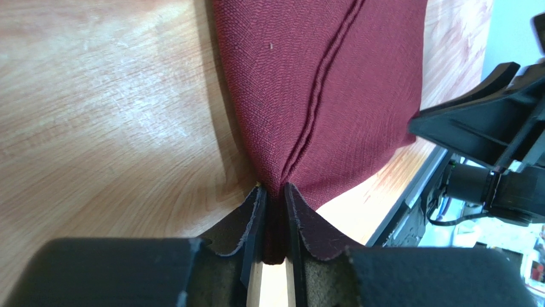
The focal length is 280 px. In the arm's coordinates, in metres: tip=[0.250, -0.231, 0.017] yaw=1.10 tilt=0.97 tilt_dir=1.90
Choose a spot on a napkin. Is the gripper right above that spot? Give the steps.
Napkin: at (320, 82)
Spot straight below the gripper: (260, 186)
Error right in the image ≈ 0.046 m
Error up in the image ≈ 0.057 m
Image right, in the arm's axes = (cos(yaw), sin(yaw)) = (cos(1.10), sin(1.10)) = (0.454, 0.891)
Image up, in the arm's axes = (-sin(yaw), cos(yaw)) = (-0.891, 0.454)
Move = error right × image right + error up × image up = 0.046 × (0.454, 0.891) + 0.057 × (-0.891, 0.454) = (-0.030, 0.067) m
New position = tip + move = (0.250, -0.231) + (-0.030, 0.067) = (0.220, -0.164) m
Distance to move = √((-0.030)² + 0.067²) = 0.073 m
Lined up (within 0.02 m)? 0.073 ≥ 0.02, so no
